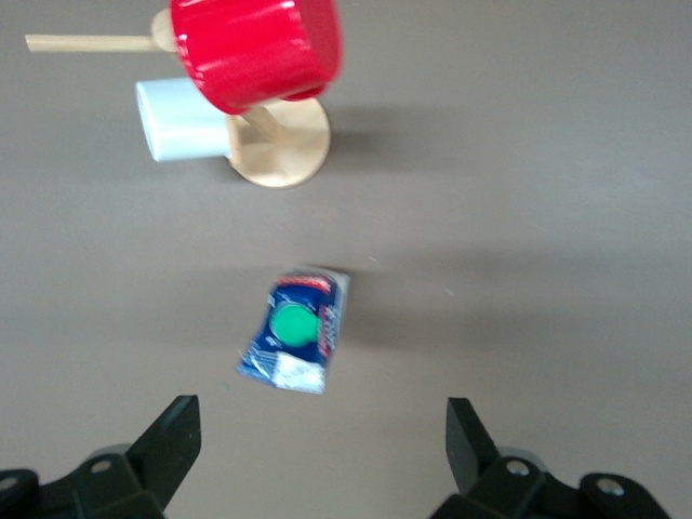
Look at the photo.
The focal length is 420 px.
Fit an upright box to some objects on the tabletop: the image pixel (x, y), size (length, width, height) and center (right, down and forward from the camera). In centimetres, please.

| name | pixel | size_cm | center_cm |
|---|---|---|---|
| blue snack packet | [294, 345] | [9.3, 6.7, 20.0] | [-3.5, 4.7, 42.5] |

